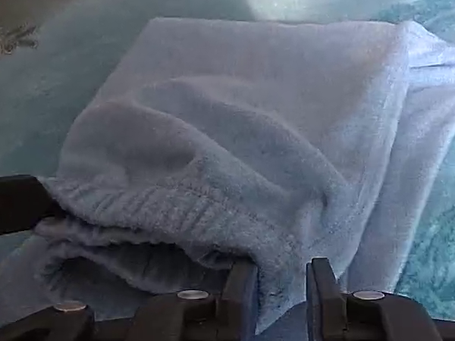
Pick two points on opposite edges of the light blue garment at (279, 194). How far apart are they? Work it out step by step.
Physical size ≈ 14.9 cm
Endpoints: (83, 112), (408, 249)
Size in the image = √((408 − 83)² + (249 − 112)²) = 353 px
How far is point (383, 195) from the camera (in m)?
0.257
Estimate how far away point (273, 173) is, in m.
0.195
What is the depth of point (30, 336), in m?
0.077
